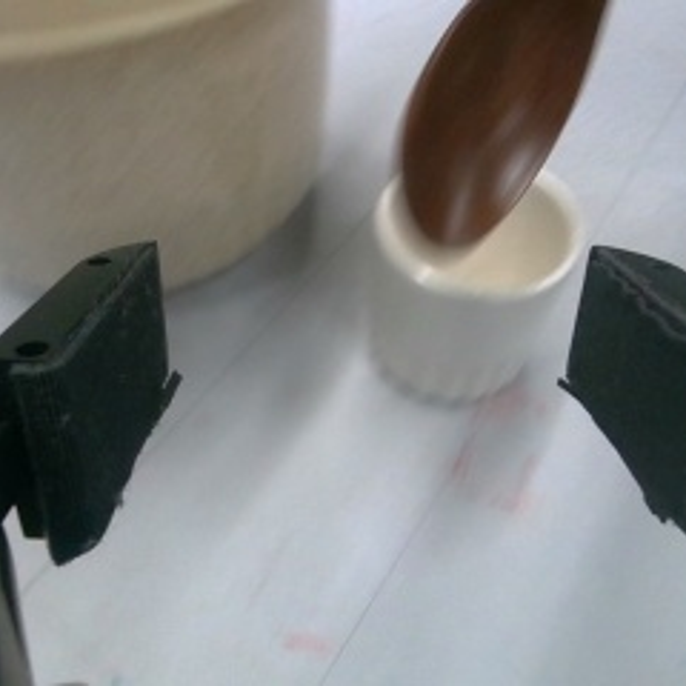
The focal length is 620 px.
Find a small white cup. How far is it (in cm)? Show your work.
Location: (455, 298)
Edge pixels: (370, 285), (553, 285)
Size in the image = 553 - 370 = 183 px
Physical size ≈ 5.7 cm
Distance from the camera = focal length × physical size / size in the image = 620 × 5.7 / 183 = 19.3 cm
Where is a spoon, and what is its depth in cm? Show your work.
Location: (498, 84)
Edge pixels: (425, 74), (555, 139)
Size in the image = √((555 - 425)² + (139 - 74)²) = 145 px
Physical size ≈ 4.1 cm
Distance from the camera = focal length × physical size / size in the image = 620 × 4.1 / 145 = 17.5 cm
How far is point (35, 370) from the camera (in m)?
0.07
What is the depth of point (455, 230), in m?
0.18
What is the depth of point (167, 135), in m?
0.18
